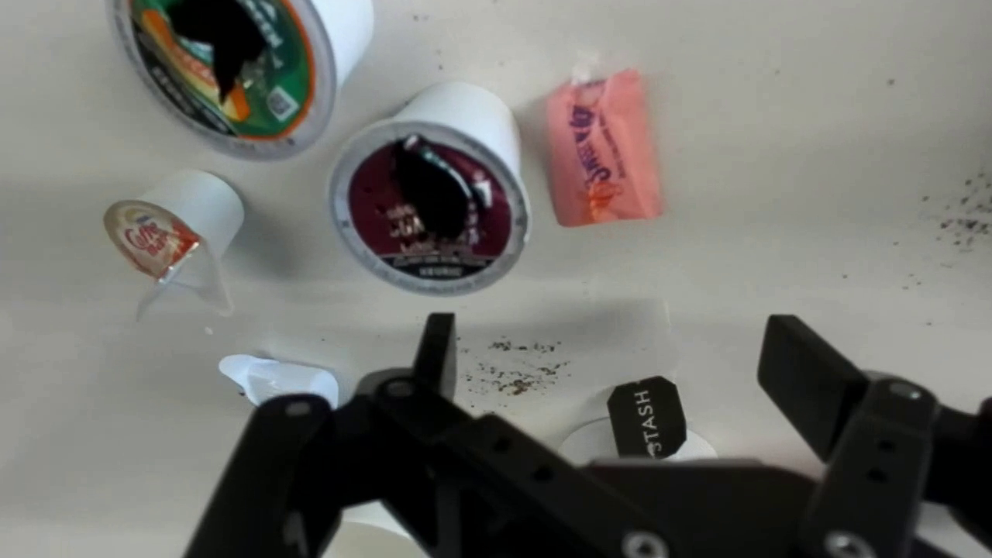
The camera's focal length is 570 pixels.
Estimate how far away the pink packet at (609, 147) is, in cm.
16.4
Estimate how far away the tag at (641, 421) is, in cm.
21.9
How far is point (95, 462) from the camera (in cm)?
32.9
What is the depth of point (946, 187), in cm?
16.1
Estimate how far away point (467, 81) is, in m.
0.163
